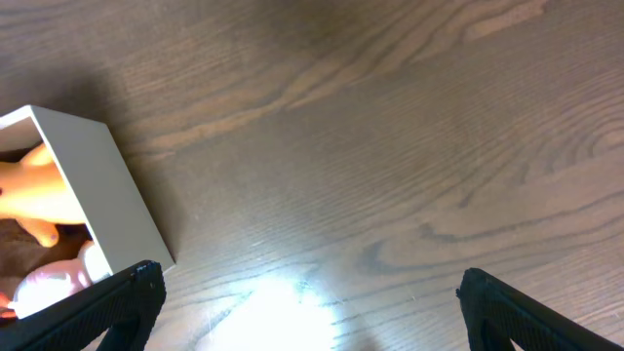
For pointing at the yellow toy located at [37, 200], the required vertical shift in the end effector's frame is down.
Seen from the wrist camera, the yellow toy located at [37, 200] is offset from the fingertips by 26.1 centimeters to the left.
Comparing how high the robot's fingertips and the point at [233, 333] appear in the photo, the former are higher.
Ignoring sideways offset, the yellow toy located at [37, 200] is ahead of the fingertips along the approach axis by 18.9 centimeters.
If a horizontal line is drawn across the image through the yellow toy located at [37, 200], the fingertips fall below it.
